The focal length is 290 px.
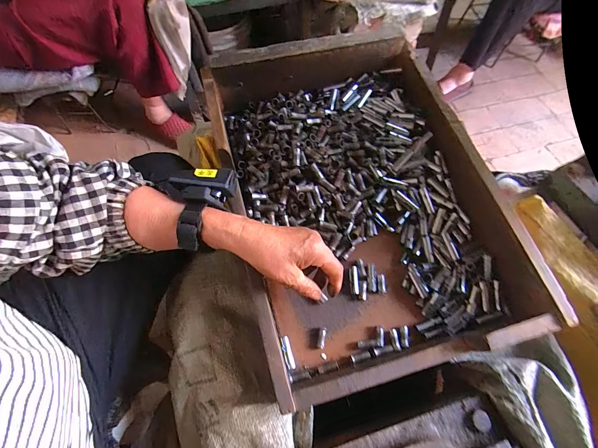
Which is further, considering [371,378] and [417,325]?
[417,325]

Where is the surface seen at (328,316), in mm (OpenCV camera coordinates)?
(40, 124, 386)

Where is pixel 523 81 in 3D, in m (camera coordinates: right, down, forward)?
(0.957, -0.611, 1.227)

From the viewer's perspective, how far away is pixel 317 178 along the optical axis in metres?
0.404

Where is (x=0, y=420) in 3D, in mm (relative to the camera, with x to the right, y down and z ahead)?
(-213, 140, 205)

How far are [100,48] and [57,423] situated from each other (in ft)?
2.836

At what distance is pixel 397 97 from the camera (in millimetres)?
454

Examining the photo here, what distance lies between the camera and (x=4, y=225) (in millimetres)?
236

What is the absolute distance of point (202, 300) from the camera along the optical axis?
38.7 cm

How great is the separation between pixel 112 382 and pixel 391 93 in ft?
1.942

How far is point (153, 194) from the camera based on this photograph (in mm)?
323

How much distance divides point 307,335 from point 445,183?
0.959 feet

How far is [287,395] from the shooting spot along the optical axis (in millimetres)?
305

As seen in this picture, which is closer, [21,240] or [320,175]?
[21,240]

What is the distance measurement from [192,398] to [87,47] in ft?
2.905

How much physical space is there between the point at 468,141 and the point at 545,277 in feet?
0.640

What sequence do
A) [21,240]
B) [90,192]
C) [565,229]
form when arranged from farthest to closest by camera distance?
[565,229] → [90,192] → [21,240]

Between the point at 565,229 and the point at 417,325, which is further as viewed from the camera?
the point at 565,229

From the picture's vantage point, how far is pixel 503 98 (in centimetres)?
116.3

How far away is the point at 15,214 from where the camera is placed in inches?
9.49

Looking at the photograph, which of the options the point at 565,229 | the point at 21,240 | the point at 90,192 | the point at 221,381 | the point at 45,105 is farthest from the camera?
the point at 45,105

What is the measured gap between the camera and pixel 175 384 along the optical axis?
36.7cm

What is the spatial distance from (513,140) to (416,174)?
3.068 feet
